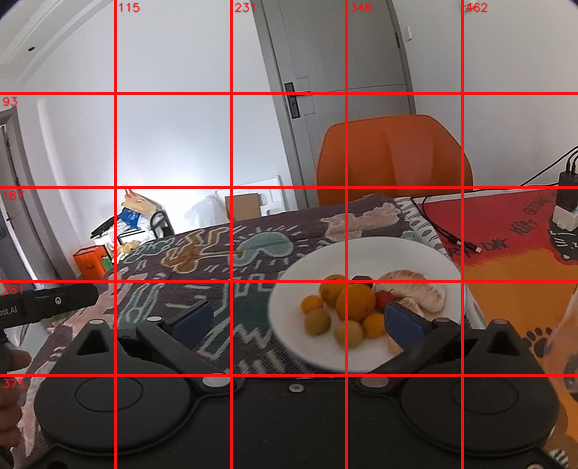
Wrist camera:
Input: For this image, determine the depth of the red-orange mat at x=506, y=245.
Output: 33 centimetres
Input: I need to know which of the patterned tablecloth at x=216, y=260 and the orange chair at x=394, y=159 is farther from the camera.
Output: The orange chair
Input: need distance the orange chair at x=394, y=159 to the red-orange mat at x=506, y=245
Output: 51 centimetres
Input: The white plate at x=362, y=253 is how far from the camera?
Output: 34 centimetres
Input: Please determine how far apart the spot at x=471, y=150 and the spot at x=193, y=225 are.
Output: 172 centimetres
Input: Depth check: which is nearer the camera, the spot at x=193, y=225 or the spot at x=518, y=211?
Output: The spot at x=518, y=211
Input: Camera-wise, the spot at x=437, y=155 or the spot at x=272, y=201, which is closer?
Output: The spot at x=437, y=155
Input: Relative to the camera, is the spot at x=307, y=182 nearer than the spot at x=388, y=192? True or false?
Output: False
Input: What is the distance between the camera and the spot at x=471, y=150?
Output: 97 centimetres
